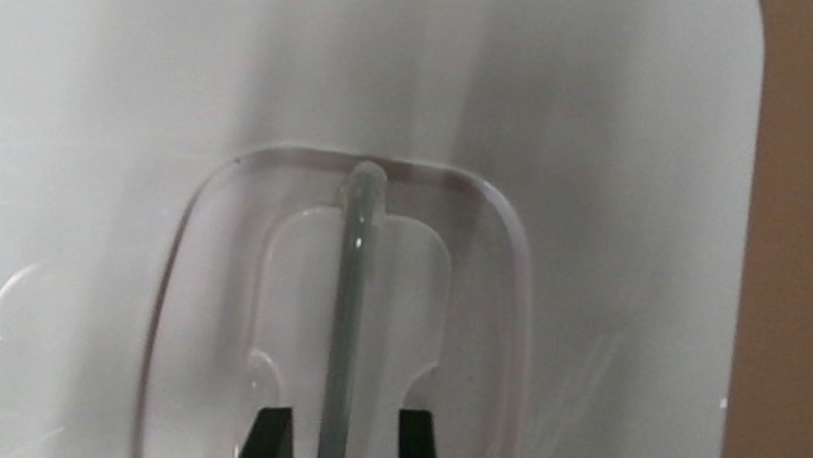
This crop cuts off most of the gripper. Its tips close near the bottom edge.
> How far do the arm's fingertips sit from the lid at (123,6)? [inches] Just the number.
5.3
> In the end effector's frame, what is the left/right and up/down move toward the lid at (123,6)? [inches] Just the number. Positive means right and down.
-2.5, -4.2
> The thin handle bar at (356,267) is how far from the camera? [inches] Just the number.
7.8
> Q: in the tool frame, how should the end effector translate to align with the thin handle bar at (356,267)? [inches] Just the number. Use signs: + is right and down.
+0.0, -1.4
